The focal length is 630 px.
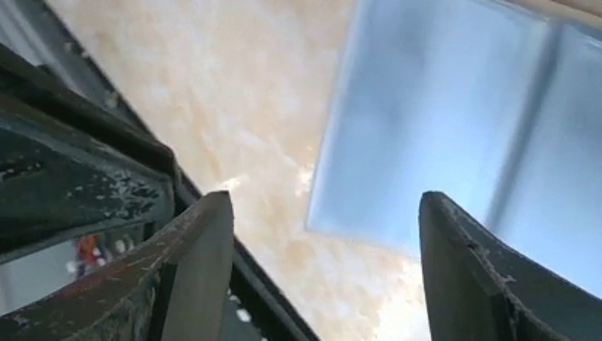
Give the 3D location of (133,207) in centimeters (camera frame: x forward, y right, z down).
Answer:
(17.7, -4.5, 1.0)

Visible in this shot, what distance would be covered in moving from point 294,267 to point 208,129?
0.088m

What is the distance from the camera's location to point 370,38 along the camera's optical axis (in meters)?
0.210

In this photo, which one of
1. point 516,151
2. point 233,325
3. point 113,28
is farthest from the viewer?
point 113,28

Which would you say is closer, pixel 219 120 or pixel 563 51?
pixel 563 51

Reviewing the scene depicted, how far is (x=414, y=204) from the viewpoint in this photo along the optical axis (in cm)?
22.4

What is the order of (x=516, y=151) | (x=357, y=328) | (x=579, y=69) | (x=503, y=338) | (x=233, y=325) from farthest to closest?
(x=233, y=325) → (x=357, y=328) → (x=516, y=151) → (x=579, y=69) → (x=503, y=338)

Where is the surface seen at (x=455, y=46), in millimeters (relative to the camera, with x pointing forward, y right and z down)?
(191, 48, -38)

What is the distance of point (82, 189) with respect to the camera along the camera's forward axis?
0.564ft

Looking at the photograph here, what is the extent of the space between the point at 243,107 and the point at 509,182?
0.154 m

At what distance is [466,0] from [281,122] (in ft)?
0.398

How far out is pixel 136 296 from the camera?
3.45 inches

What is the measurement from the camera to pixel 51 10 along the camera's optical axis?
497mm

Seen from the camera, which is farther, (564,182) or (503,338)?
(564,182)

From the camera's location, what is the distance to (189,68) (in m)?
0.341

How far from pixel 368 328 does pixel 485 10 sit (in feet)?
0.487

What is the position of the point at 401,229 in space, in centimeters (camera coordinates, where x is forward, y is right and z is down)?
(23.2, 3.7, 2.1)

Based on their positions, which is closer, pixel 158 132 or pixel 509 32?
pixel 509 32

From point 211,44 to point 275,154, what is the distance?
0.224ft

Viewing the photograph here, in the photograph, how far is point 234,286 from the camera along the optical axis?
36.3 centimetres

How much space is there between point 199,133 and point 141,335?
272 mm

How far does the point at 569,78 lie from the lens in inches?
6.53

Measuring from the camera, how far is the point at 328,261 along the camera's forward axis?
0.284m
